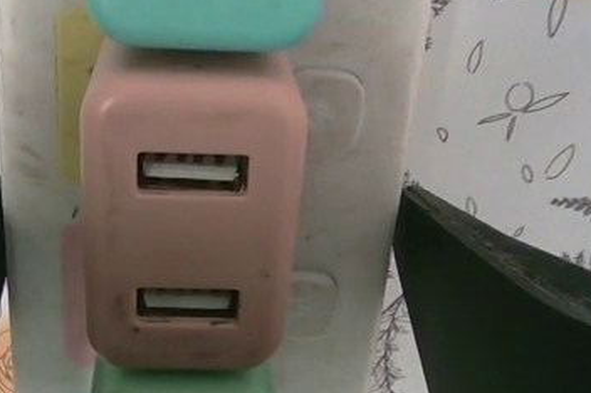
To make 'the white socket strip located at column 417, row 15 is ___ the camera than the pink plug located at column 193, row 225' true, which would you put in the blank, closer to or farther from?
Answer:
farther from
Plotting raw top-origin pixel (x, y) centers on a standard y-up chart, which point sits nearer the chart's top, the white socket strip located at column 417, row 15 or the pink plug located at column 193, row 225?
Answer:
the pink plug
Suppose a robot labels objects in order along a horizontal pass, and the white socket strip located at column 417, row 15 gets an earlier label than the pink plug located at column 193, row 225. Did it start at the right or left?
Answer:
right
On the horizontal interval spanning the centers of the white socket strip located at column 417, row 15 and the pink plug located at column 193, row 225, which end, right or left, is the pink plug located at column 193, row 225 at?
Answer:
left
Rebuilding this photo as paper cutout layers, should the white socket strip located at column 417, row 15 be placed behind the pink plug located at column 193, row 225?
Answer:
yes
